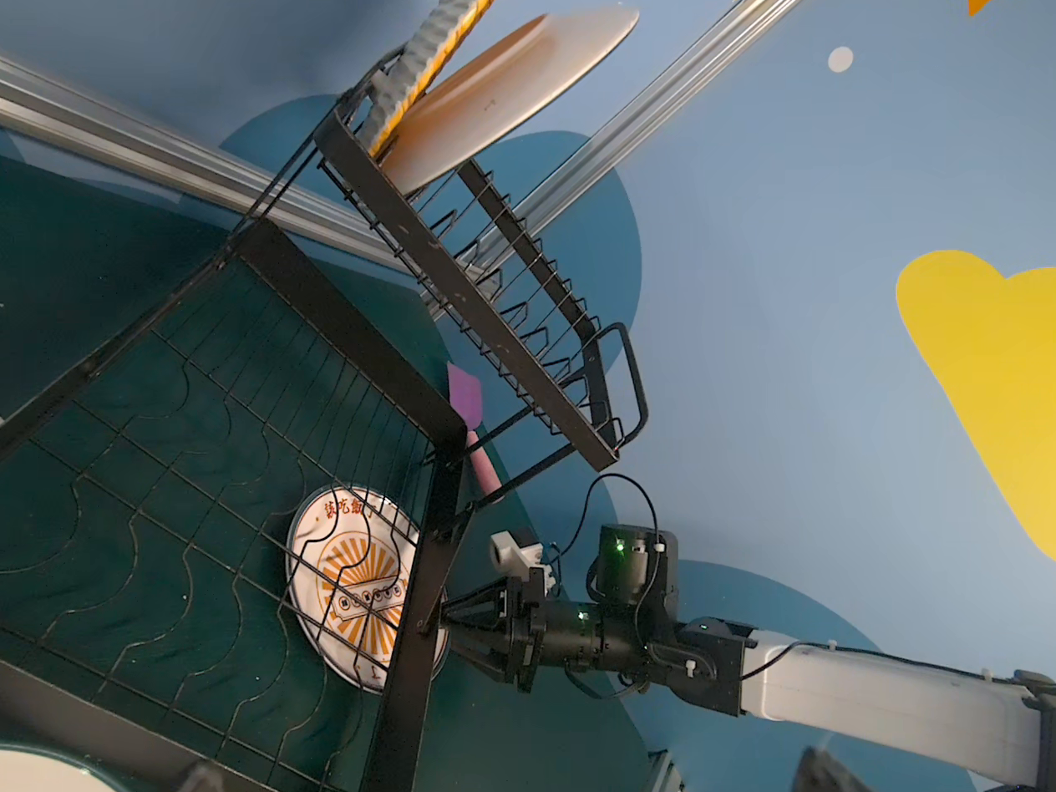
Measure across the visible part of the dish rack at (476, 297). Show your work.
Real span ≈ 25.2 cm
Edge pixels: (314, 128), (592, 467)
Span in pixels = √((592 - 314)² + (467 - 128)²) = 438 px
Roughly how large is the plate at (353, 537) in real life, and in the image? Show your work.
Real span ≈ 14.9 cm
Edge pixels: (326, 662), (365, 488)
Span in pixels = √((365 - 326)² + (662 - 488)²) = 178 px
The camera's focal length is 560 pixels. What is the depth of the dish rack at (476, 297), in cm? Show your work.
Distance from the camera = focal length × real span / span in pixels = 560 × 25.2 / 438 = 32.2 cm
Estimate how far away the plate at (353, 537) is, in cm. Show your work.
Distance from the camera = focal length × real span / span in pixels = 560 × 14.9 / 178 = 46.9 cm
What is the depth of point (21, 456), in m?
0.32
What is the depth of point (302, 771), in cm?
37.1
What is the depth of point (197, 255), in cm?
50.6
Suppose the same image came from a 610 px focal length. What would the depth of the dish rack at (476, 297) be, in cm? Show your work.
Distance from the camera = focal length × real span / span in pixels = 610 × 25.2 / 438 = 35.1 cm
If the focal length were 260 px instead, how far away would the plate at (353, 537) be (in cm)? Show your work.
Distance from the camera = focal length × real span / span in pixels = 260 × 14.9 / 178 = 21.8 cm
